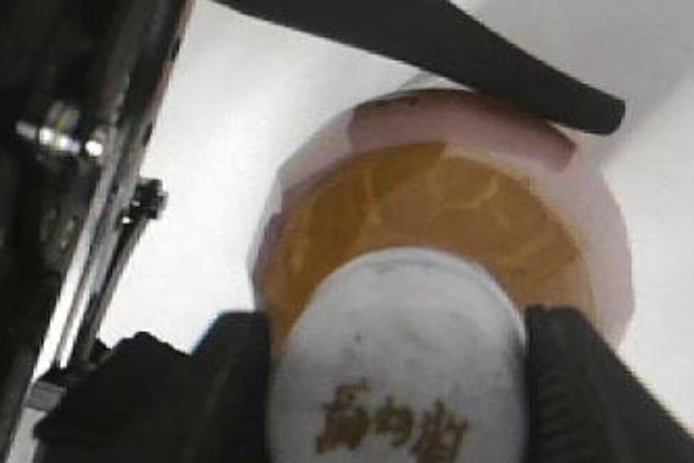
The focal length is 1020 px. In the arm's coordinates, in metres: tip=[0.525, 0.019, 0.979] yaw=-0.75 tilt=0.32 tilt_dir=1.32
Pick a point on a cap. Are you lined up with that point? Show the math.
Cap: at (394, 422)
Spot straight below the gripper: (401, 385)
Offset right in the image ~ 0.001 m
Offset up in the image ~ 0.001 m
Image right, in the arm's axes = (cos(yaw), sin(yaw)) = (cos(-0.75), sin(-0.75)) = (0.732, -0.682)
Image up, in the arm's axes = (-sin(yaw), cos(yaw)) = (0.682, 0.732)
Move = offset right * image right + offset up * image up = 0.001 * (0.732, -0.682) + 0.001 * (0.682, 0.732) = (0.001, 0.000) m
Target = tip + move = (0.525, 0.019) + (0.001, 0.000) = (0.526, 0.019) m
Length of the move = sqrt(0.001**2 + 0.000**2) = 0.001 m
Lined up (within 0.02 m)? 0.001 < 0.02, so yes
